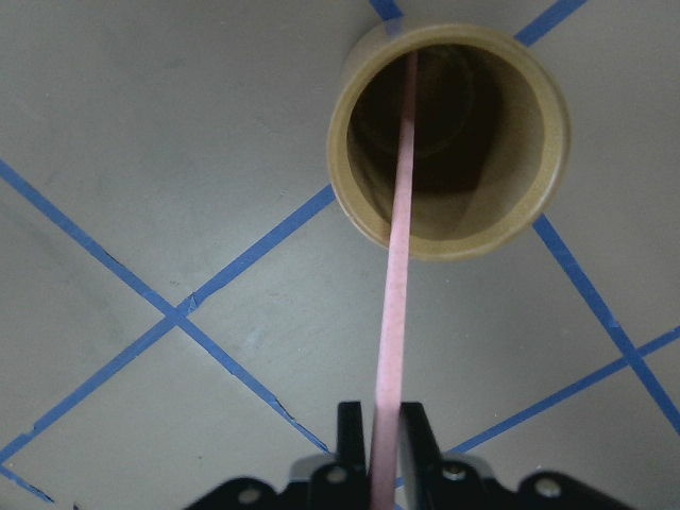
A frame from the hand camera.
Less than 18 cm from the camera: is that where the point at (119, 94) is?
No.
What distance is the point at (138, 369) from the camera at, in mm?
376
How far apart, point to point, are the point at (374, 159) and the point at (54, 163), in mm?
198
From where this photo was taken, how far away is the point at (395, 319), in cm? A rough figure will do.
16
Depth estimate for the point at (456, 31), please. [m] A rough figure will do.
0.15
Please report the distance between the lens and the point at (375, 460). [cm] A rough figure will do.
14
